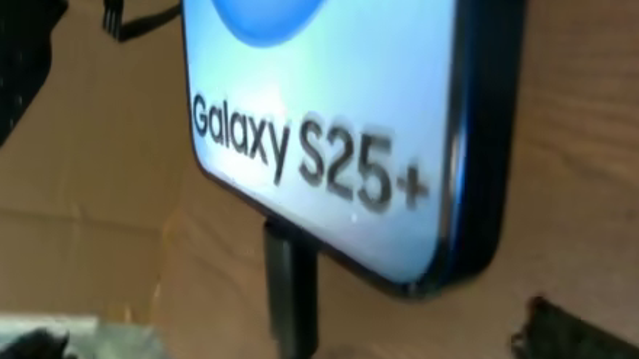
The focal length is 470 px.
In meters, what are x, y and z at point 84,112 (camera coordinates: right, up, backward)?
(-0.434, 0.124, -0.832)

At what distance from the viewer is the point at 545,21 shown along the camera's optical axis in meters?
0.340

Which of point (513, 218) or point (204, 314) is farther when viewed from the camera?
point (204, 314)

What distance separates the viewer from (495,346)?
32.7cm

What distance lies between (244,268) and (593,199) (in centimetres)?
45.6

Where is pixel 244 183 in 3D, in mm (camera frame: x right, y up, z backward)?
(-13, -1, -82)

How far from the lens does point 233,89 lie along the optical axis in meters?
0.079

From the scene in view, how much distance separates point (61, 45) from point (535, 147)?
0.783 m

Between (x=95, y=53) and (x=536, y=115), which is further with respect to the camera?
(x=95, y=53)

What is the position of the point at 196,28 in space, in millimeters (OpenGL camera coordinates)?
(-23, 28, -87)

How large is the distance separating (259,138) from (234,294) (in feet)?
2.032

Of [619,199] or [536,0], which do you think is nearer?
[619,199]

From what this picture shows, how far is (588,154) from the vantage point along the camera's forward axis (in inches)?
11.83

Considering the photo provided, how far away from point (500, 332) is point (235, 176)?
11.67 inches

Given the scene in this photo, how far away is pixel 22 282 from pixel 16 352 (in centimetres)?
94.1

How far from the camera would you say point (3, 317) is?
84.2 centimetres

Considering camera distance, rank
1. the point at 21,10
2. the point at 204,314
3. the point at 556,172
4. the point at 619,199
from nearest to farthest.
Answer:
the point at 21,10
the point at 619,199
the point at 556,172
the point at 204,314

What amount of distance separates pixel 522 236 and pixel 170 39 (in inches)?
29.71

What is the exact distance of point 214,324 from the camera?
698 mm

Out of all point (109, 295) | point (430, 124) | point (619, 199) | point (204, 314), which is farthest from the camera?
point (109, 295)

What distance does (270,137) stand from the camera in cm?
7.1

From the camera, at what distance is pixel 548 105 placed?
0.328m

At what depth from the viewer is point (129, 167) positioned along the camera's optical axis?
2.945 feet
